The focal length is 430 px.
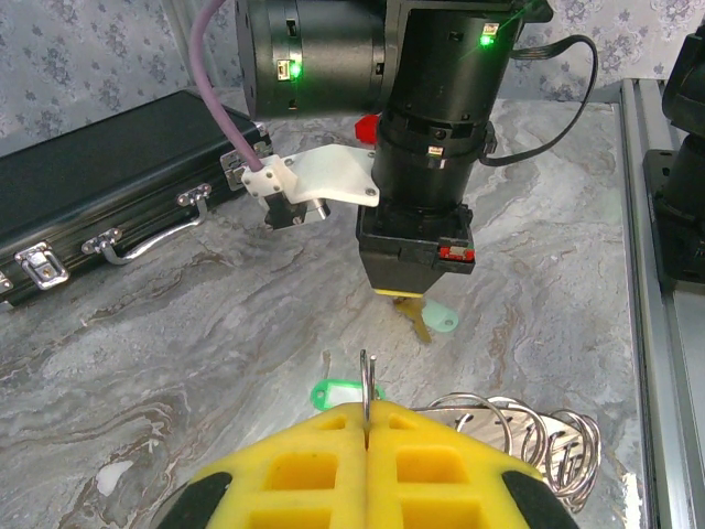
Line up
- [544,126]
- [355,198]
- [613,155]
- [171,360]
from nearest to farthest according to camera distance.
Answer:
[355,198], [171,360], [613,155], [544,126]

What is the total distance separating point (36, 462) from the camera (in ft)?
0.90

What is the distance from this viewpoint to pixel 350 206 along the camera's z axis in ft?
1.46

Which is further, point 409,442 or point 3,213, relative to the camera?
point 3,213

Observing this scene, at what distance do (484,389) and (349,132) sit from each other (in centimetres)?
39.5

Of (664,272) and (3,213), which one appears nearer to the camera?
(664,272)

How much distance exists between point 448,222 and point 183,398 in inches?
8.47

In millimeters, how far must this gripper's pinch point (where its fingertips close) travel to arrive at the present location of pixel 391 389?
199

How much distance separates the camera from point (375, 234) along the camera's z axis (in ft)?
0.76

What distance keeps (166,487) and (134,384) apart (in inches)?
3.46

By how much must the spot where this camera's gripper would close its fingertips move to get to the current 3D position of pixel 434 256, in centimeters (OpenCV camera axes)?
(4.1, -4.0, 14.7)

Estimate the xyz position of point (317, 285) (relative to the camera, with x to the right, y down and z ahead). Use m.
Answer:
(-0.034, 0.017, 0.364)

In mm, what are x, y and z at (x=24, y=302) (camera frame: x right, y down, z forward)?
(-297, 33, 381)

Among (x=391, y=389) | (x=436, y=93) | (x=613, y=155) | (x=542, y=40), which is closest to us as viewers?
(x=436, y=93)

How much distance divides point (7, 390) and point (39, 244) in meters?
0.12

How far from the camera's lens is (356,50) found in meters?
0.17

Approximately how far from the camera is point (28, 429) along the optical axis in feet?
0.96

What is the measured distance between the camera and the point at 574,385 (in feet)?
0.90

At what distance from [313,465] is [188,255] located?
37.8 cm

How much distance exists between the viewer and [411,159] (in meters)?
0.23

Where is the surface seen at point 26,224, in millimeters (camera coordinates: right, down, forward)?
(-280, -35, 361)

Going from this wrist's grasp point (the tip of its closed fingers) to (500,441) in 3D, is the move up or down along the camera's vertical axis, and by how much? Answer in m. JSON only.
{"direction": "down", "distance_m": 0.067}

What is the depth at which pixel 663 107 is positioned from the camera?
1.082ft

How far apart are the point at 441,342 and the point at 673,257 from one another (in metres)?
0.20

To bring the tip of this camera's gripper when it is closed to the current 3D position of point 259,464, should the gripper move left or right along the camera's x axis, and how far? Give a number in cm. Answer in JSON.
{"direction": "left", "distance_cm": 1.7}

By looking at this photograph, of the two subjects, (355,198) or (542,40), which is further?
(542,40)

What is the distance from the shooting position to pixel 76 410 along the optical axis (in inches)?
11.83
